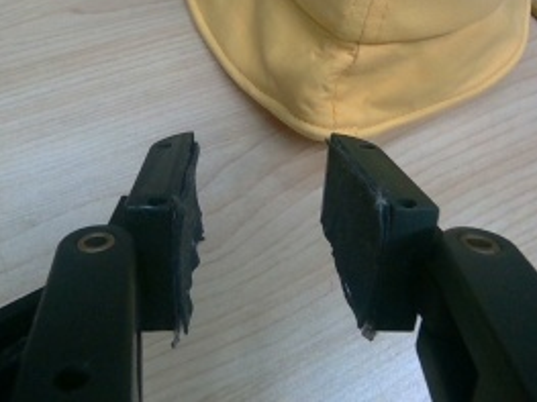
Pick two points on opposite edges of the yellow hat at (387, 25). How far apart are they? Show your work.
Physical size ≈ 15.7 cm
Edges: (199, 25), (527, 25)
Size in pixels = 527 - 199 = 328 px
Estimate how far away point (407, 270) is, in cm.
7.7
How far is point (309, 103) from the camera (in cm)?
17.0
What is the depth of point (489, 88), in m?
0.212
